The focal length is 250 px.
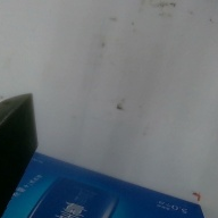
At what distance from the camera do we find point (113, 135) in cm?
29.5

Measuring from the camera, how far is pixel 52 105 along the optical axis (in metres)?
0.305

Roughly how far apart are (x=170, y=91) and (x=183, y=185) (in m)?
0.109

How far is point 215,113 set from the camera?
273mm

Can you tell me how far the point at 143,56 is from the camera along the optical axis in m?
0.280

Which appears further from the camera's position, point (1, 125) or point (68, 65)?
point (68, 65)

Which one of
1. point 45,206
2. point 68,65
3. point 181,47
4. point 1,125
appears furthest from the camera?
point 68,65

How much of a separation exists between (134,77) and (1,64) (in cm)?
17.1

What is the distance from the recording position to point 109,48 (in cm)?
28.6

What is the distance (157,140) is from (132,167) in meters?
0.044

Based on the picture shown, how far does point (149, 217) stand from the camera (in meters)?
0.233

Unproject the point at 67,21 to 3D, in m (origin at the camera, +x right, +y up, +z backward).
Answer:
(-0.050, 0.106, -0.291)

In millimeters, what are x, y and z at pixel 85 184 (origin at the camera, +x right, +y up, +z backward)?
(-25, -79, -262)

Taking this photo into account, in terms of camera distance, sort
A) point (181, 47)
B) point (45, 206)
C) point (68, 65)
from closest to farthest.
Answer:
1. point (45, 206)
2. point (181, 47)
3. point (68, 65)

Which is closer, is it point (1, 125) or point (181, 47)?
point (1, 125)

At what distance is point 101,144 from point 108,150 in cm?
1.1

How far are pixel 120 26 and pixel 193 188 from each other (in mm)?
204

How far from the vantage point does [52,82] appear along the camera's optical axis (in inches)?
11.90

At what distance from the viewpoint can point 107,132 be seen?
296mm

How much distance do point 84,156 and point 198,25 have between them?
0.199m

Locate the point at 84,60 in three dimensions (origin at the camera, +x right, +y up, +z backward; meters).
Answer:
(-0.029, 0.058, -0.293)

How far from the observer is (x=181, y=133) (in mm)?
281

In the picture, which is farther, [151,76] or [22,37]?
[22,37]
